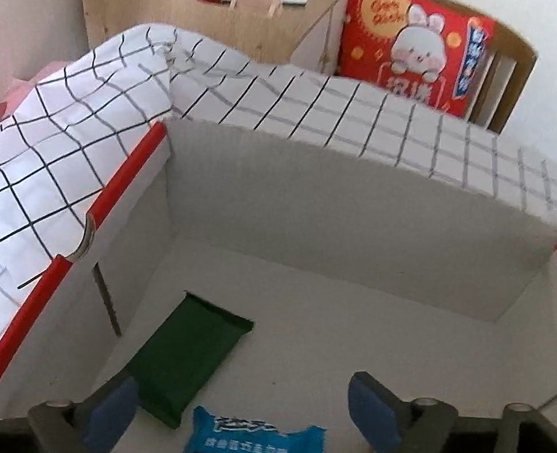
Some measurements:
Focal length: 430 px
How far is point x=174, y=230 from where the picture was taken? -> approximately 32 centimeters
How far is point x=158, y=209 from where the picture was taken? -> approximately 28 centimeters
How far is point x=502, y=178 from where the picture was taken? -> approximately 44 centimeters
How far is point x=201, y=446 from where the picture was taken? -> approximately 20 centimeters
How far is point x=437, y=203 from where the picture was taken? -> approximately 26 centimeters
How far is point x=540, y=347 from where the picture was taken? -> approximately 23 centimeters
